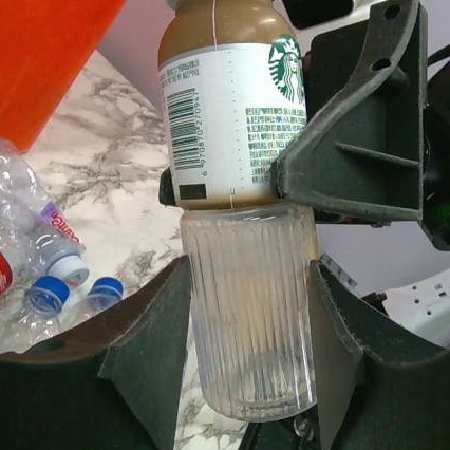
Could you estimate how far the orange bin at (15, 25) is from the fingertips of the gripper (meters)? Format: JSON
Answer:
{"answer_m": 0.360}
